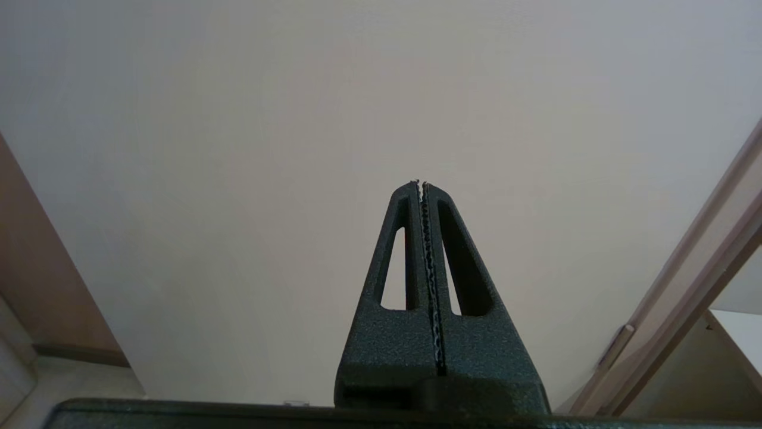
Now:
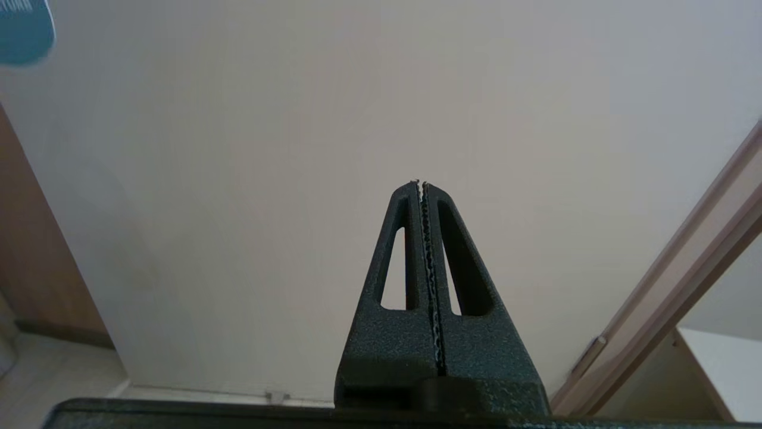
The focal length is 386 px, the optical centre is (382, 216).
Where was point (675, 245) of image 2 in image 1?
[702, 222]
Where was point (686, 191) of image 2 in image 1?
[709, 163]
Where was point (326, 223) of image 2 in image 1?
[332, 224]
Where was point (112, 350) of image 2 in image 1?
[127, 368]
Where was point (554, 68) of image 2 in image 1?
[558, 42]
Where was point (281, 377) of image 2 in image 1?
[299, 386]
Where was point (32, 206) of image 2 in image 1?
[39, 228]
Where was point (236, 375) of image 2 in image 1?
[253, 387]
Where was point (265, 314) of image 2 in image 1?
[278, 322]
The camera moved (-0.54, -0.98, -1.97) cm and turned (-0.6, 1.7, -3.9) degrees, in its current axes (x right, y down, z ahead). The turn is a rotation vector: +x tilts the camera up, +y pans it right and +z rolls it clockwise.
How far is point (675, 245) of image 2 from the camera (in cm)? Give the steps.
Same point in image 1: (702, 222)
Lens distortion: small
Corrected for the turn = (702, 222) rotated by (0.6, -1.7, 3.9) degrees = (682, 239)
Shift in x = 682 − 675 = 7 px, too small to triangulate
Estimated depth ≈ 55.2 cm
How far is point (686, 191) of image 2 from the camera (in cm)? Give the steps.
Same point in image 1: (709, 163)
Lens distortion: small
Corrected for the turn = (709, 163) rotated by (0.6, -1.7, 3.9) degrees = (693, 182)
Shift in y = 182 − 191 = -9 px, too small to triangulate
Estimated depth ≈ 50.1 cm
